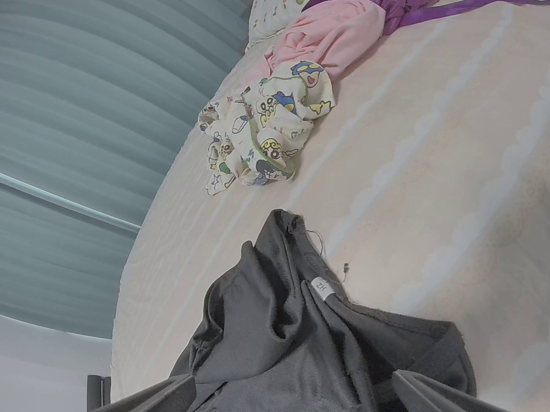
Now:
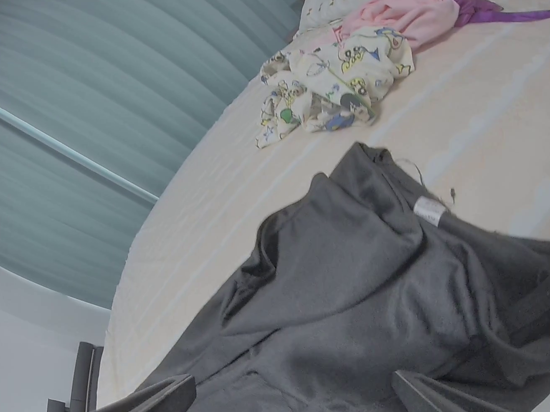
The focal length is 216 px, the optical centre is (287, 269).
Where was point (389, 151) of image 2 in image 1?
[301, 217]
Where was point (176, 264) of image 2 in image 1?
[159, 307]
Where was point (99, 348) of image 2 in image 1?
[107, 379]
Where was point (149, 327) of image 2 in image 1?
[146, 365]
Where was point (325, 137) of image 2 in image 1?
[257, 192]
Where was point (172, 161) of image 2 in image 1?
[147, 188]
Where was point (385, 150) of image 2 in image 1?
[297, 217]
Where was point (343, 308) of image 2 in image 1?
[263, 370]
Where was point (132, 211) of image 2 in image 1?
[117, 242]
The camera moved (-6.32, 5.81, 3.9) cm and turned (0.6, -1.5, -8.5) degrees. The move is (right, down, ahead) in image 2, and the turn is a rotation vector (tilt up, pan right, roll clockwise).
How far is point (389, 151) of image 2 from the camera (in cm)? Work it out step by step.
Match in image 1: (301, 217)
Lens distortion: too large to triangulate
Depth by eye ~ 16.8 cm
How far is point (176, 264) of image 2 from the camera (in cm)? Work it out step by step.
Match in image 1: (159, 307)
Lens distortion: too large to triangulate
Depth by eye ~ 41.3 cm
